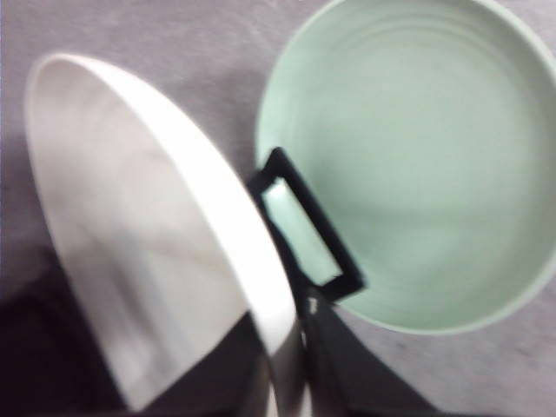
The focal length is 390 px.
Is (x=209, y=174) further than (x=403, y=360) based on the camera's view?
No

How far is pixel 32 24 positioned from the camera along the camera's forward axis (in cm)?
32.9

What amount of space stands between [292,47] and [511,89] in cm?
13.2

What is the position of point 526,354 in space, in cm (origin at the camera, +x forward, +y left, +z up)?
(33.4, -20.0, -12.4)

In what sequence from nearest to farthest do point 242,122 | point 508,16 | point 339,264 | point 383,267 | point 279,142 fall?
point 508,16 → point 339,264 → point 383,267 → point 279,142 → point 242,122

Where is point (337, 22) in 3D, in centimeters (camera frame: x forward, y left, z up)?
(23.4, -2.8, 11.0)

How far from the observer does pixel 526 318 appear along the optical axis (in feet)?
1.140

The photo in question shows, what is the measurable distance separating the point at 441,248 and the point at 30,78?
1.080 feet

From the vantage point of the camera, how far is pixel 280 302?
9.7 cm

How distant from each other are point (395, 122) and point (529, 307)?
0.232 metres

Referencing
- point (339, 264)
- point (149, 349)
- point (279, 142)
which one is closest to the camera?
point (149, 349)

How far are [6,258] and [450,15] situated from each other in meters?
0.302

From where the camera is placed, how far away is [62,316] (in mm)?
235

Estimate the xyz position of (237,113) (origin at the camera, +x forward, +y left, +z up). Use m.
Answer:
(0.347, 0.046, 0.083)

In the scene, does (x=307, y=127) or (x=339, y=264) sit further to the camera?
(x=307, y=127)

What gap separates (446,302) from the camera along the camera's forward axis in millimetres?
235

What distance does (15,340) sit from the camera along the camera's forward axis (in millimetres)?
238

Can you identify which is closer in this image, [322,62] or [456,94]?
[456,94]

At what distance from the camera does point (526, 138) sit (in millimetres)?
187

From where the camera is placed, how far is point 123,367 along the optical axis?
21.0 centimetres

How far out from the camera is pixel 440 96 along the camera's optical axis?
219mm

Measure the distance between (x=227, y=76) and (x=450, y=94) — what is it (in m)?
0.212

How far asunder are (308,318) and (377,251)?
0.589 ft
